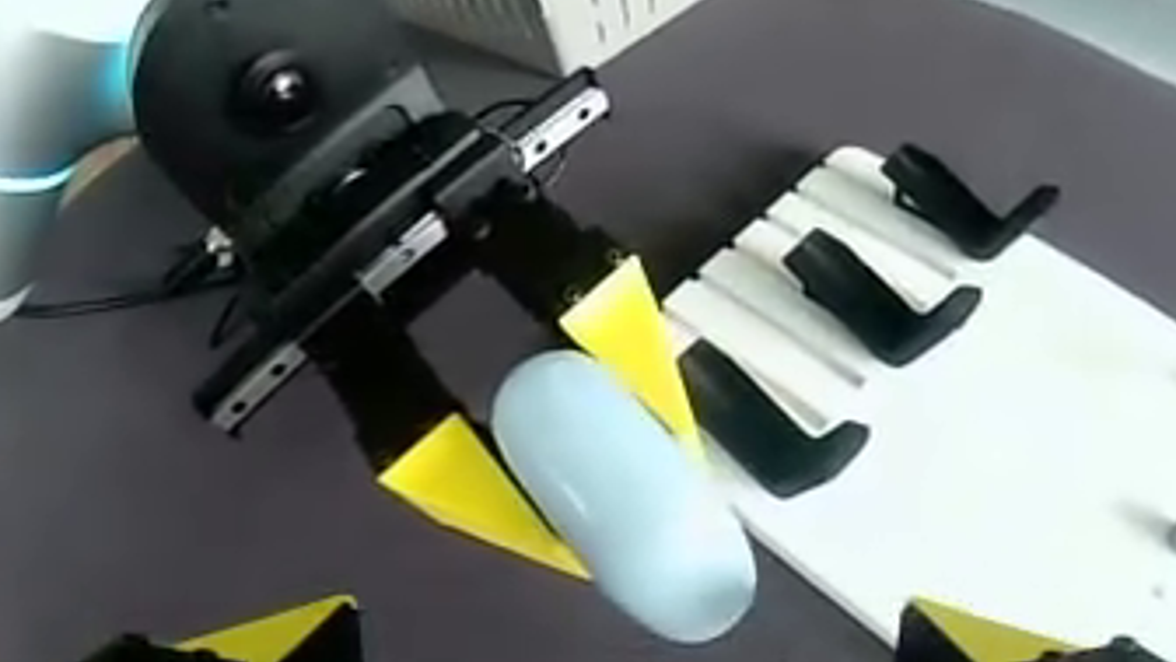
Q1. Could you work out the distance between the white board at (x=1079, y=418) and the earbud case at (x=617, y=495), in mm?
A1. 183

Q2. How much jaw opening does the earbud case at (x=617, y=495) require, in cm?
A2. 2.3

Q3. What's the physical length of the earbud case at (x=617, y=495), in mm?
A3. 52

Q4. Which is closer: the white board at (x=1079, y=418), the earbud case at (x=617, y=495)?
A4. earbud case

